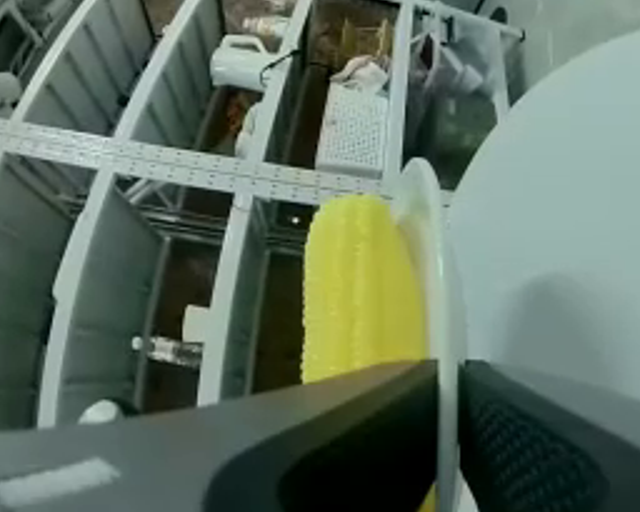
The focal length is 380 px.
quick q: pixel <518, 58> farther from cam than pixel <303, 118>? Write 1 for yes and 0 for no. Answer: 0
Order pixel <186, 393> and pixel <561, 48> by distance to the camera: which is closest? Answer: Pixel <561, 48>.
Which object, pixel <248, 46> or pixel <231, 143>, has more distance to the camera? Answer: Pixel <231, 143>.
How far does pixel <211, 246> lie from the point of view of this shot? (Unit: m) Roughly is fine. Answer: 1.7 m.
